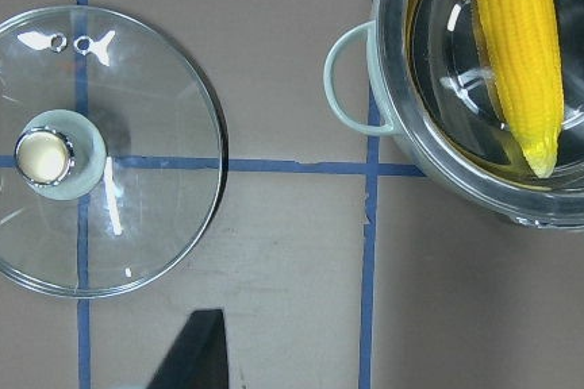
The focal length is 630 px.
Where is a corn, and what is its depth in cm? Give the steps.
Position in the image: (521, 53)
Edge pixels: (482, 45), (558, 33)
Span in pixels = sqrt((558 - 482)^2 + (45 - 33)^2) = 77 px
True span ≈ 5.2 cm
Distance = focal length * true span / span in pixels = 630 * 5.2 / 77 = 42.5 cm
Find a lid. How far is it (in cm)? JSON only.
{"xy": [79, 168], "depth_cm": 47.3}
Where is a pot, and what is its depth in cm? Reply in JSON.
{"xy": [385, 66], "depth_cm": 38.2}
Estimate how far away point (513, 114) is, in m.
0.436
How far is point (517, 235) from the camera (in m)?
0.528
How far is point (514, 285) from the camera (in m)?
0.531
